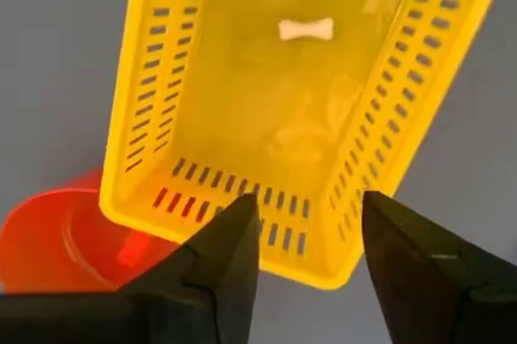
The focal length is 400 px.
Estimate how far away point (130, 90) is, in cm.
15.2
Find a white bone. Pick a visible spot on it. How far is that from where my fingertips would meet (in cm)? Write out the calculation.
Where the fingertips would meet: at (308, 216), depth ≈ 10.9 cm
White bone: at (307, 30), depth ≈ 18.3 cm
Forward = object depth − fingertip depth = 18.3 − 10.9 = 7.4 cm
Right of the fingertips ≈ 0.7 cm
Down from the fingertips ≈ -7.4 cm
Distance = √(forward² + right² + down²) = √(7.4² + 0.7² + (-7.4)²) = 10.5 cm
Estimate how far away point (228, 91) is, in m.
0.203
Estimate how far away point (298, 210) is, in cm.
20.8
